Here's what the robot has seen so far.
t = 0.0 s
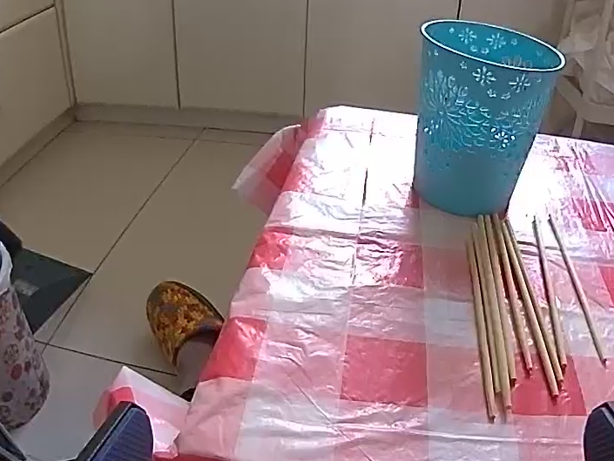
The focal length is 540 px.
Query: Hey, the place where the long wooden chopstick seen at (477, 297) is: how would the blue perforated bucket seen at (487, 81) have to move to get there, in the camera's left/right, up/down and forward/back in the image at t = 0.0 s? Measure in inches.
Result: 0.4 inches left; 6.8 inches down; 0.2 inches forward
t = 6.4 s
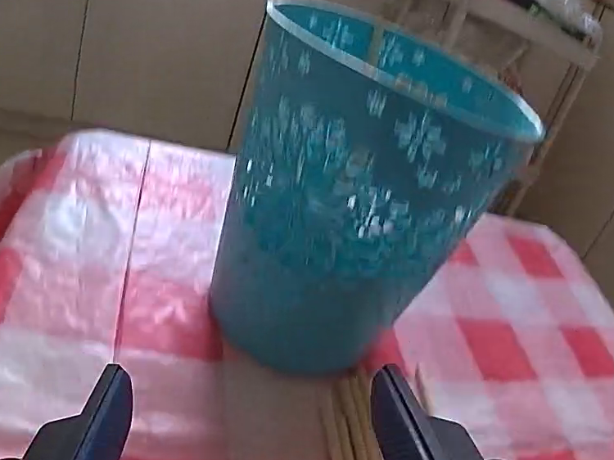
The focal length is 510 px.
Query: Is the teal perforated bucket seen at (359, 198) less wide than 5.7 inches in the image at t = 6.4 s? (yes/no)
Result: yes
